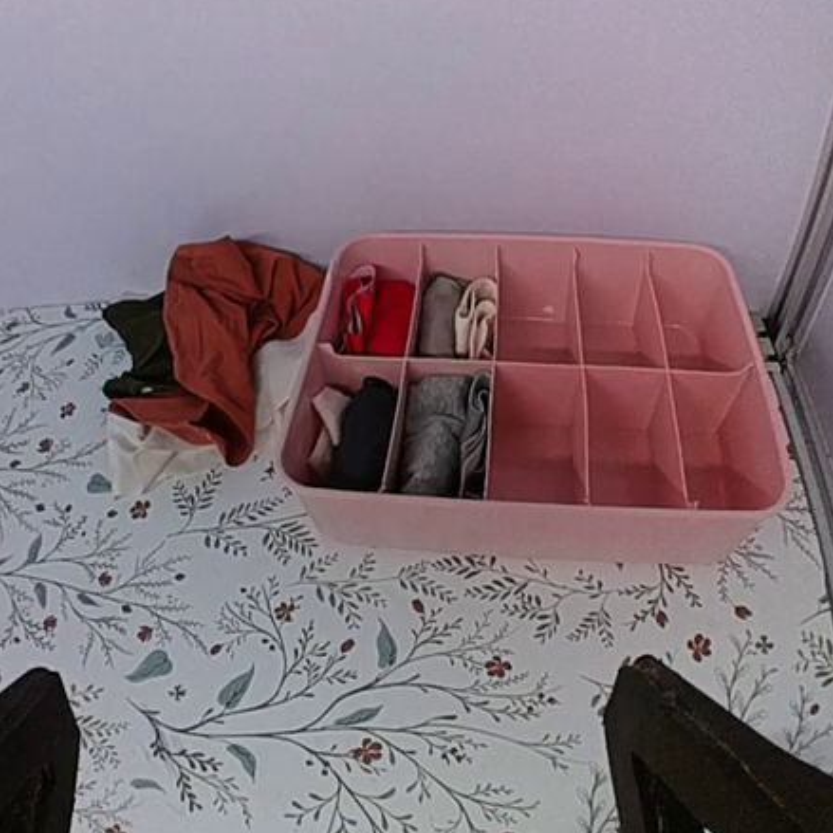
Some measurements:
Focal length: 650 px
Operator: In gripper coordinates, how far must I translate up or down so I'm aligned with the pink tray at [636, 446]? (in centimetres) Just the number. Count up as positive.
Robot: -13.1
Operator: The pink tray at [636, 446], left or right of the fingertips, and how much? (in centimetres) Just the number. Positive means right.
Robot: +20.9
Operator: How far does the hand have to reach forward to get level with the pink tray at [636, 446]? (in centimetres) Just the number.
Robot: 28.9
